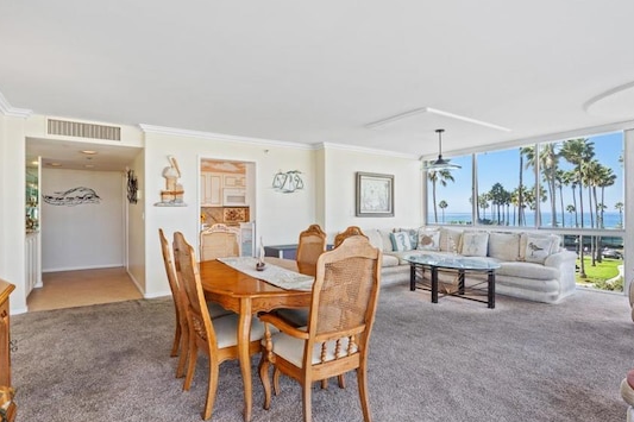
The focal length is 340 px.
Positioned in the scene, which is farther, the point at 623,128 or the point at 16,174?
the point at 623,128

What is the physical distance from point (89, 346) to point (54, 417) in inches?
45.2

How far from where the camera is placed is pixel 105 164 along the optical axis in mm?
6444

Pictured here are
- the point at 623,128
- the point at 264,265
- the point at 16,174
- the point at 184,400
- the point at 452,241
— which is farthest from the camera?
the point at 452,241

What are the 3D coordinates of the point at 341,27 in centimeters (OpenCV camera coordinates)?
(17, -125, 235)

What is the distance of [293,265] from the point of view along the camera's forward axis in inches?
123

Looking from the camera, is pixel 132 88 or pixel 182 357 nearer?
pixel 182 357

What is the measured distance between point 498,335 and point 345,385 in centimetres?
189

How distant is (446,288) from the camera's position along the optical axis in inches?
212

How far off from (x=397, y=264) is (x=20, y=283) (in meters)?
5.31

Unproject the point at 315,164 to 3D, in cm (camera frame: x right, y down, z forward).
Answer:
(-3, -87, 646)

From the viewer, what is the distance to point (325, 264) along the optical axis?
1677mm

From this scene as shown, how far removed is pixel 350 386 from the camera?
7.93 feet

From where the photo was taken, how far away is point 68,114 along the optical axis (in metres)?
4.12

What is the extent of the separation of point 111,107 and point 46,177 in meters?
4.50

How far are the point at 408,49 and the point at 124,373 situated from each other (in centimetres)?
327

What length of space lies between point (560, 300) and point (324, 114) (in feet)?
13.2

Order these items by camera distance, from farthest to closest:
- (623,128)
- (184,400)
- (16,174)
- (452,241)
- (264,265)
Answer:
1. (452,241)
2. (623,128)
3. (16,174)
4. (264,265)
5. (184,400)

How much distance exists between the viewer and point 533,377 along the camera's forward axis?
8.47 ft

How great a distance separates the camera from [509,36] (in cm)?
251

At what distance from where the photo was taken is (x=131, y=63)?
2.77m

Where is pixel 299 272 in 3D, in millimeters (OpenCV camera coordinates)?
(-149, 500, 2769)

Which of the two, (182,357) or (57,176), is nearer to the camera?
(182,357)
